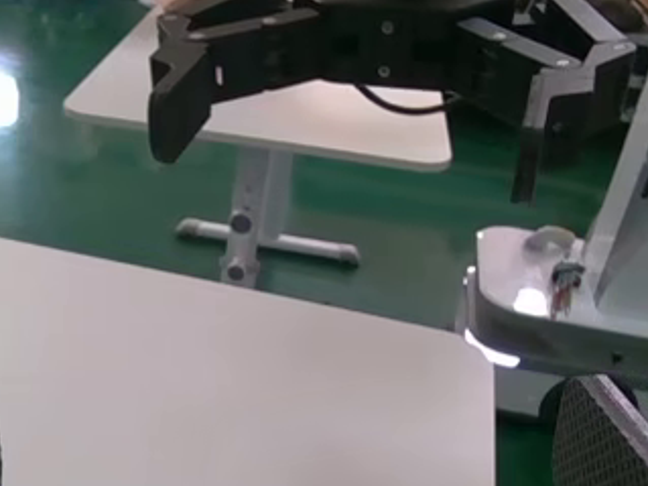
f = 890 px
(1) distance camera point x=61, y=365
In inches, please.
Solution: 30.3 inches
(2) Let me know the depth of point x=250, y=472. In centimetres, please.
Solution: 68.1 centimetres
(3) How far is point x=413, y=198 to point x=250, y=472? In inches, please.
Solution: 99.7 inches
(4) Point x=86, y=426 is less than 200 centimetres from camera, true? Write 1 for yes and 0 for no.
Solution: 1
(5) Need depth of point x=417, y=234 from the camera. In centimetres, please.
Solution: 290.5 centimetres
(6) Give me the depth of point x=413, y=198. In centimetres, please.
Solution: 316.7 centimetres
